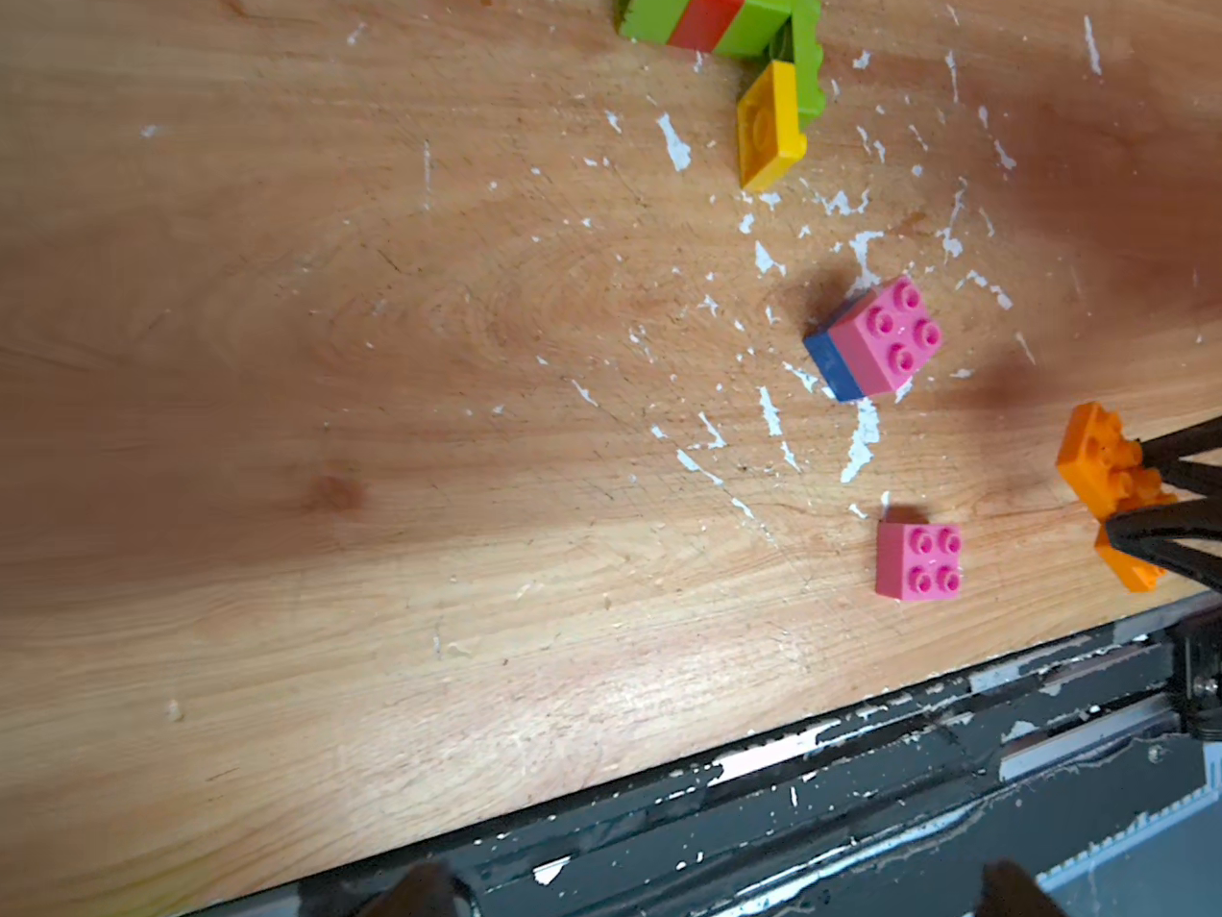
Estimate the distance between the camera and the lone pink brick at x=919, y=558. Give it in m.
about 0.285 m
Give your best guess for how wide the lone pink brick at x=919, y=558 is. Give it in m.
about 0.037 m
What's the range from the camera to the long orange brick at x=1105, y=460 in m?
about 0.267 m
